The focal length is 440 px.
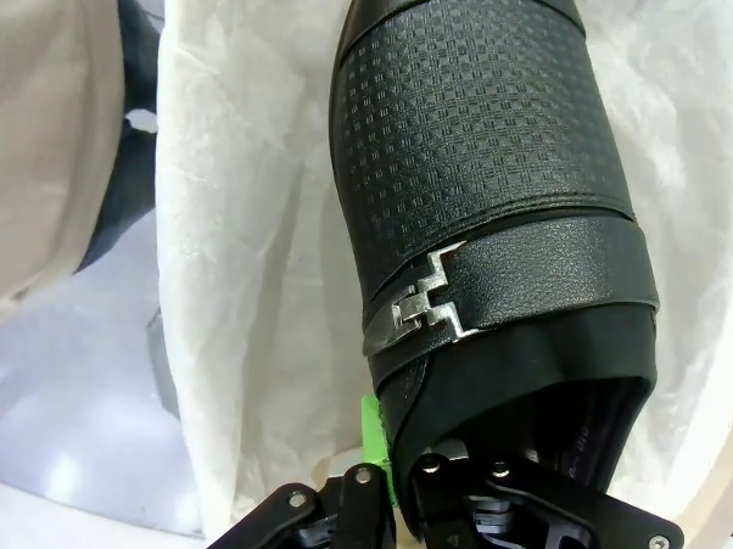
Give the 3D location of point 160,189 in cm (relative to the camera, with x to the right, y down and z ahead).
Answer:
(-6.6, -2.7, 12.9)

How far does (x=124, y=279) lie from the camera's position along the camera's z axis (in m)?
1.175

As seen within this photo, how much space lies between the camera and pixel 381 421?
126mm

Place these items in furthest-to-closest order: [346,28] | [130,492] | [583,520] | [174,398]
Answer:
[130,492]
[174,398]
[346,28]
[583,520]

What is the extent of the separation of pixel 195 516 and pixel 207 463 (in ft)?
5.525

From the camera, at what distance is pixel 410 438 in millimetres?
108

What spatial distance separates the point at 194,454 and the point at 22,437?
1954 mm

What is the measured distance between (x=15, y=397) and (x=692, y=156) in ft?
6.585

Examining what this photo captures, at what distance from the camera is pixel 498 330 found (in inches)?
3.72

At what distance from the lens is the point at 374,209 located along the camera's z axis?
123mm

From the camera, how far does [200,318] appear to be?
0.142 meters

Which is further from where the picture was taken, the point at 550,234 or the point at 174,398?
the point at 174,398

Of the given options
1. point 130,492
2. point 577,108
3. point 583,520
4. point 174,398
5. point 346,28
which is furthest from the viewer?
point 130,492

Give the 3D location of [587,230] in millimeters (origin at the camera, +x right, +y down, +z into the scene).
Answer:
(51, -10, 93)

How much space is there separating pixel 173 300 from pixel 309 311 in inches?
4.64

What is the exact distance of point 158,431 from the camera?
133.6cm

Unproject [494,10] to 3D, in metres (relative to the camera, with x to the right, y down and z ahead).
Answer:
(0.037, -0.075, 0.107)

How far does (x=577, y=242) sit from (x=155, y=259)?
4.087 feet

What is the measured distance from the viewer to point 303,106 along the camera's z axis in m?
0.221

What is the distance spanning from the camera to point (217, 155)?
140 millimetres

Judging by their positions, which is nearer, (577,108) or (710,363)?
(577,108)

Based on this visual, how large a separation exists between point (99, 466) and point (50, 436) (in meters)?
0.244

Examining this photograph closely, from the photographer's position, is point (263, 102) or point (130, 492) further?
point (130, 492)
